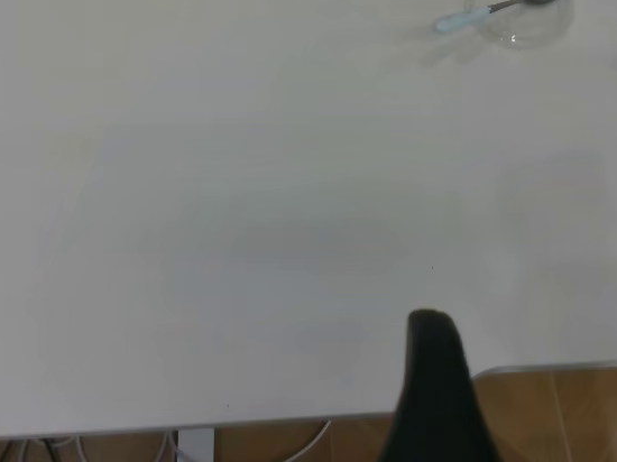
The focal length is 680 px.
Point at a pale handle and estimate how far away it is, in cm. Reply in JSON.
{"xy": [447, 24], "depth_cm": 57.9}
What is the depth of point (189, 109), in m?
0.548
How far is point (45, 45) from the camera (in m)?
0.574
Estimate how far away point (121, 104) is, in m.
0.550
